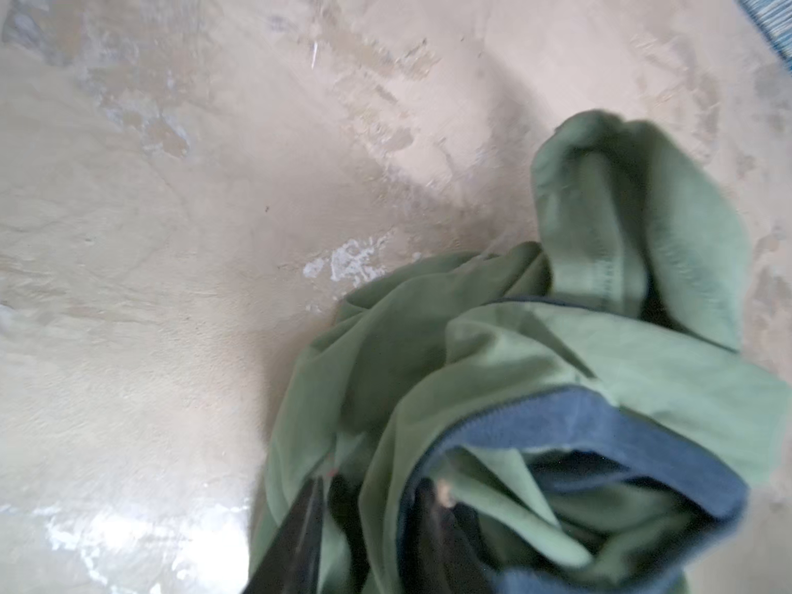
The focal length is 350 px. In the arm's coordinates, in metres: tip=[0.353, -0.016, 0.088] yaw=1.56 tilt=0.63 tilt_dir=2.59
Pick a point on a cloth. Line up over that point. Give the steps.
Cloth: pixel (582, 333)
Spot straight below the gripper: (367, 502)
Gap right in the picture ≈ 0.075 m
Gap up in the picture ≈ 0.043 m
Picture right, in the arm's axes = (cos(yaw), sin(yaw)) = (cos(1.56), sin(1.56)) = (0.011, 1.000)
Picture up, in the arm's axes = (-sin(yaw), cos(yaw)) = (-1.000, 0.011)
Move = gap right × picture right + gap up × picture up = 0.075 × (0.011, 1.000) + 0.043 × (-1.000, 0.011) = (-0.042, 0.075) m
Target = tip + move = (0.353, -0.016) + (-0.042, 0.075) = (0.311, 0.059) m
Length of the move = √((-0.042)² + 0.075²) = 0.086 m
Lined up before moving (within 0.02 m)? 0.086 ≥ 0.02, so no
